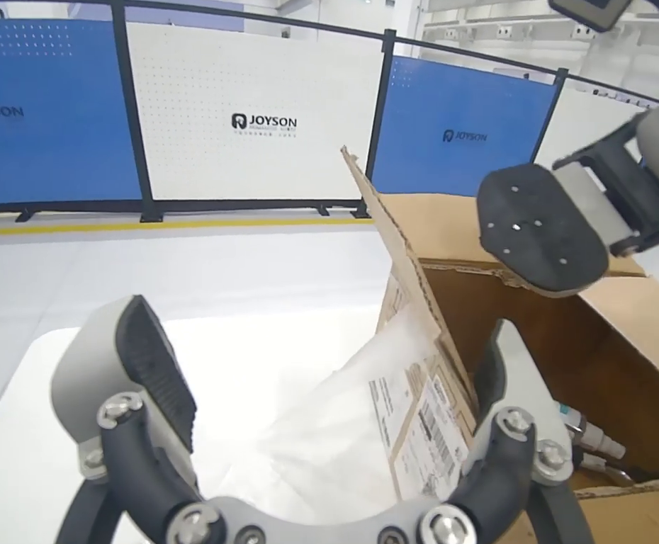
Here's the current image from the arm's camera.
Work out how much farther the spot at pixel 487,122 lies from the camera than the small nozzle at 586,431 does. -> ~7.8 feet
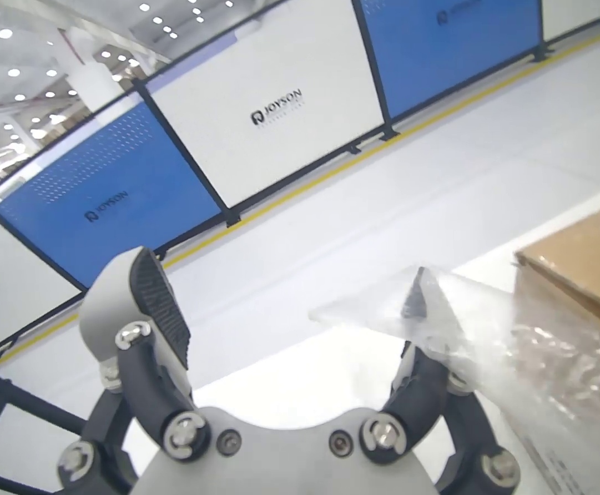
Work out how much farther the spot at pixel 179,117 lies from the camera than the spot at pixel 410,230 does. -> ~1.6 feet
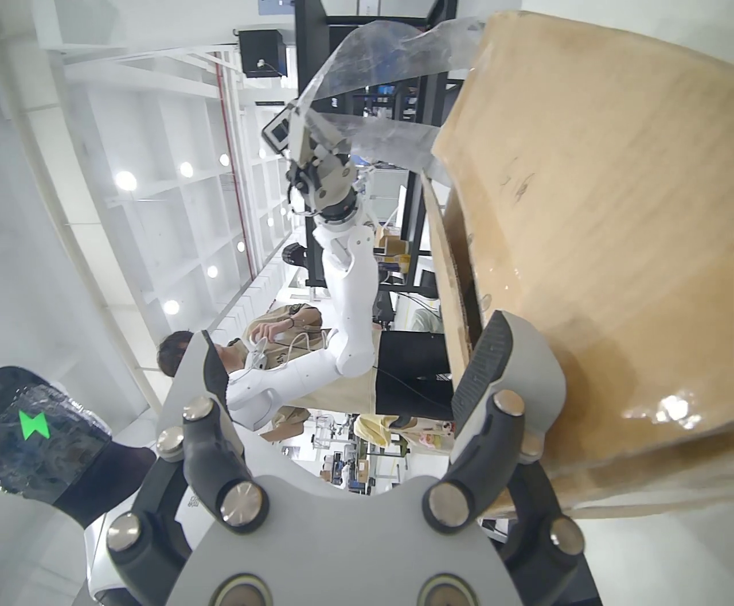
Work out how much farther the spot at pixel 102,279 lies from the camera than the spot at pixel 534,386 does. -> ~9.7 feet
